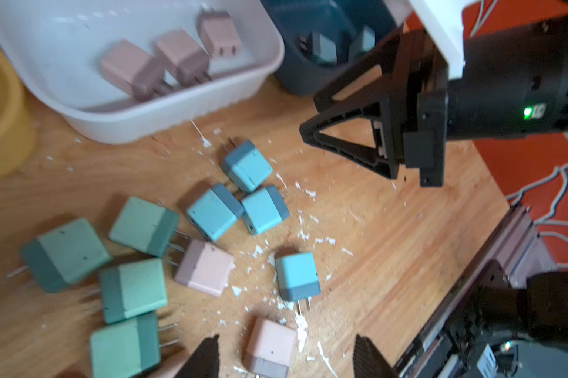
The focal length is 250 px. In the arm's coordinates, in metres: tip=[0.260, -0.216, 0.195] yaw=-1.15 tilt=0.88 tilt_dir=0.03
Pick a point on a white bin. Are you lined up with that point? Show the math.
White bin: pixel (56, 32)
Spot straight below the gripper: (209, 317)
Gap right in the image ≈ -0.176 m
Gap up in the image ≈ 0.255 m
Image right, in the arm's axes = (cos(yaw), sin(yaw)) = (cos(-1.15), sin(-1.15)) = (0.408, -0.913)
Image up, in the arm's axes = (-sin(yaw), cos(yaw)) = (0.913, 0.408)
Move = gap right × image right + gap up × image up = -0.176 × (0.408, -0.913) + 0.255 × (0.913, 0.408) = (0.161, 0.265) m
Target = tip + move = (0.260, -0.216) + (0.161, 0.265) = (0.421, 0.049) m
Length of the move = √(0.161² + 0.265²) = 0.310 m
Lined up (within 0.02 m)? 0.310 ≥ 0.02, so no
